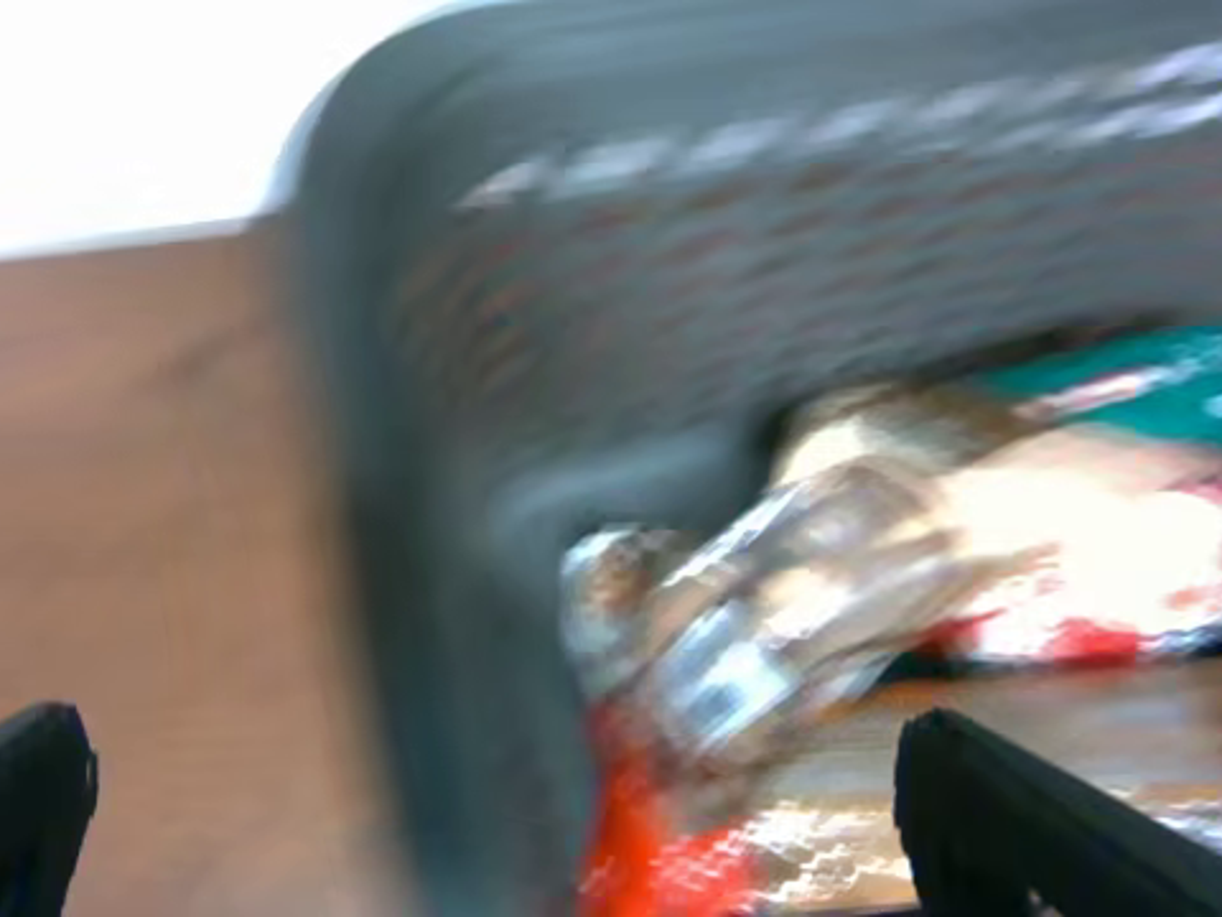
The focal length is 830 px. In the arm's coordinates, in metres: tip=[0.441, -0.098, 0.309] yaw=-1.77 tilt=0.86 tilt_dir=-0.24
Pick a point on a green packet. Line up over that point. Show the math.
Green packet: at (1192, 383)
Where the gripper would land: (446, 795)
Offset right in the image ~ 0.309 m
Offset up in the image ~ 0.162 m
Image right, in the arm's axes = (cos(yaw), sin(yaw)) = (cos(-1.77), sin(-1.77)) = (-0.198, -0.980)
Image up, in the arm's axes = (-sin(yaw), cos(yaw)) = (0.980, -0.198)
Move = offset right * image right + offset up * image up = 0.309 * (-0.198, -0.980) + 0.162 * (0.980, -0.198) = (0.098, -0.335) m
Goal = tip + move = (0.441, -0.098) + (0.098, -0.335) = (0.539, -0.433) m
Distance to move = sqrt(0.098**2 + (-0.335)**2) = 0.349 m
Lined up before moving (within 0.02 m)? 0.349 >= 0.02, so no
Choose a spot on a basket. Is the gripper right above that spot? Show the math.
Basket: at (668, 215)
Where the gripper would land: (446, 795)
Offset right in the image ~ 0.066 m
Offset up in the image ~ 0.175 m
Image right, in the arm's axes = (cos(yaw), sin(yaw)) = (cos(-1.77), sin(-1.77)) = (-0.198, -0.980)
Image up, in the arm's axes = (-sin(yaw), cos(yaw)) = (0.980, -0.198)
Move = offset right * image right + offset up * image up = 0.066 * (-0.198, -0.980) + 0.175 * (0.980, -0.198) = (0.158, -0.099) m
Goal = tip + move = (0.441, -0.098) + (0.158, -0.099) = (0.599, -0.197) m
Distance to move = sqrt(0.158**2 + (-0.099)**2) = 0.186 m
Lined up (within 0.02 m)? 0.186 >= 0.02, so no
